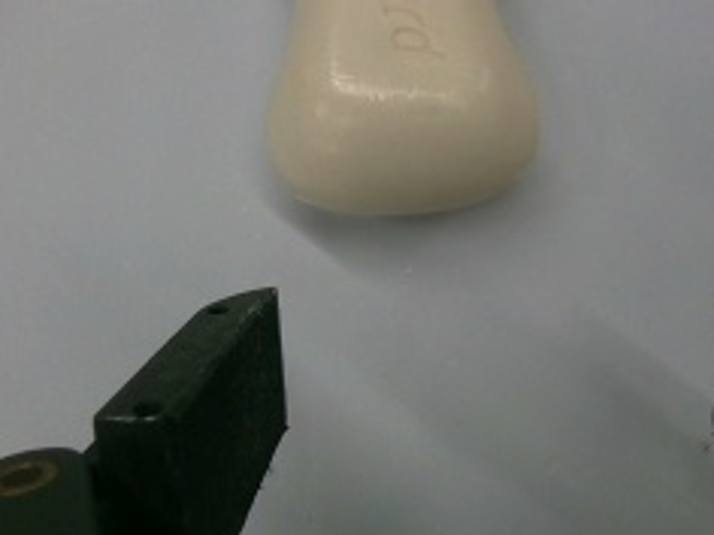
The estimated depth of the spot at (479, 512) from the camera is 12.1 cm.
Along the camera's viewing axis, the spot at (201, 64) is 15.8 cm out.
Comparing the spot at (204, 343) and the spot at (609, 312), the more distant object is the spot at (609, 312).
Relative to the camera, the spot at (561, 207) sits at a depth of 13.6 cm.
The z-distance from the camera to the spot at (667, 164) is 13.6 cm.
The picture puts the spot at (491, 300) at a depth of 13.3 cm.
